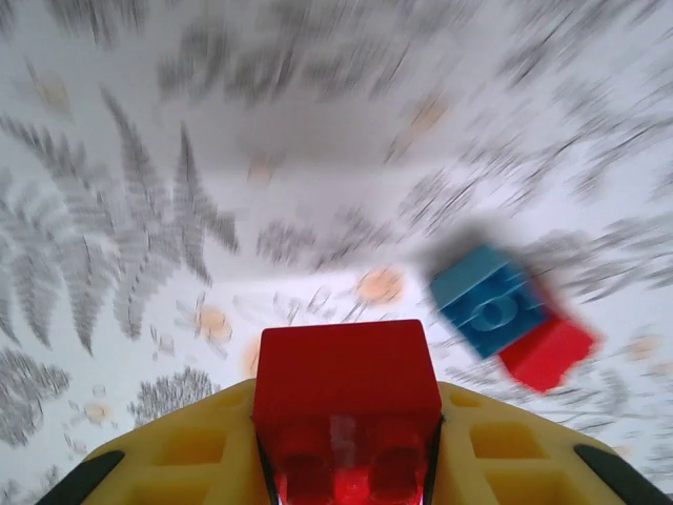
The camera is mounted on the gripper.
What would the loose red brick at [547, 352] measure tip to tip?
Answer:
31 millimetres
Identify the one closer to the camera: the loose red brick at [547, 352] or the held red brick at [347, 389].
Answer:
the held red brick
Could you work out the distance between the loose red brick at [547, 352] and the held red brick at [347, 389]?
Answer:
107 millimetres
What's the camera's distance to the loose blue brick at [486, 300]?
Answer:
147 millimetres
